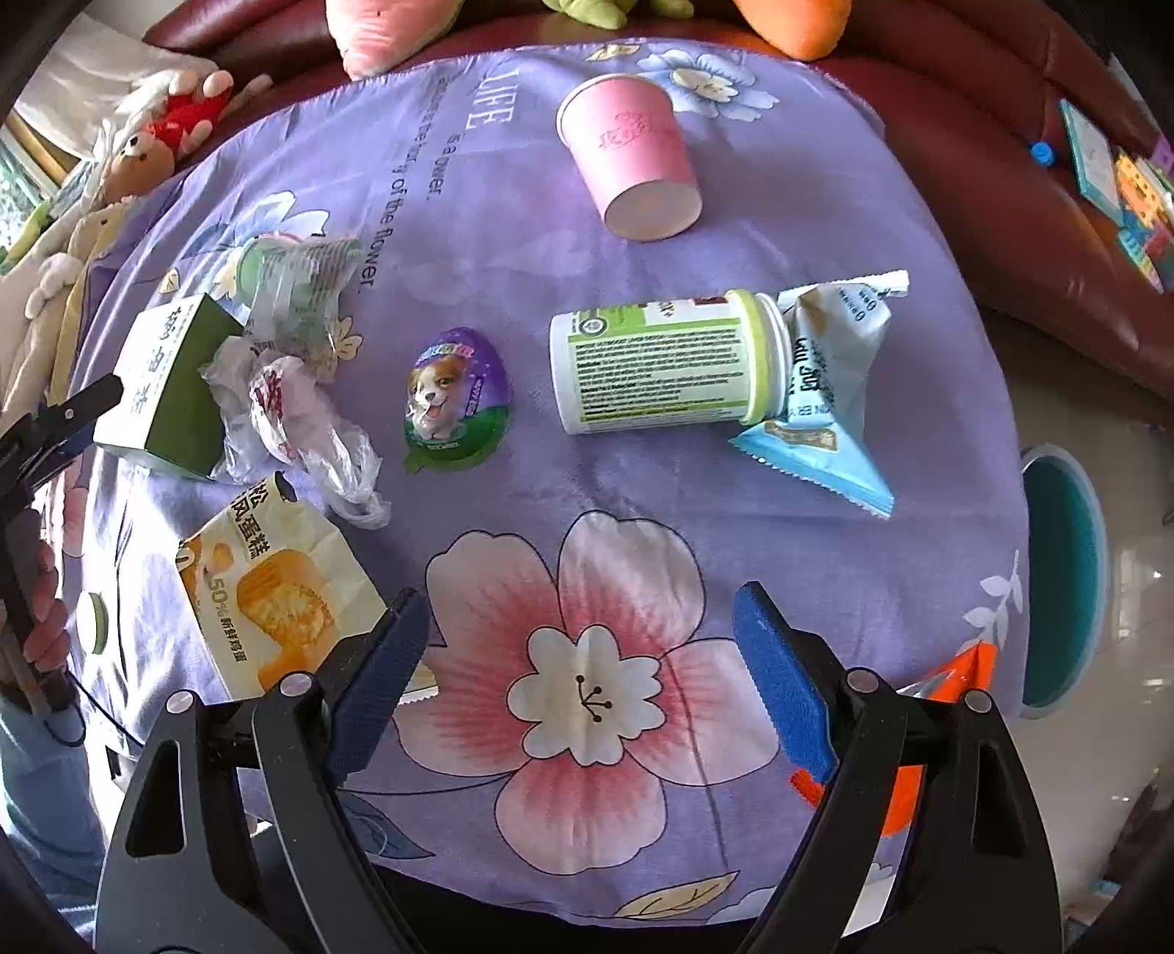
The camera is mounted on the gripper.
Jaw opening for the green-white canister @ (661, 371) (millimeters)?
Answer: 48
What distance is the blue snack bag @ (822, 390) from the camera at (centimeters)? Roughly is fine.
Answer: 14
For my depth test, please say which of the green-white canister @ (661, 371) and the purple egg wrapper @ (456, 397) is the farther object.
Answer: purple egg wrapper
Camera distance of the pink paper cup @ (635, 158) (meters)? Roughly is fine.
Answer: 0.18
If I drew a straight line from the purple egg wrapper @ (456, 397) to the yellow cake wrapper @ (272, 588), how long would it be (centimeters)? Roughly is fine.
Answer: 11
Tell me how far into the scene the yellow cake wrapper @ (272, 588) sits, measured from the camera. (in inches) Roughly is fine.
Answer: 6
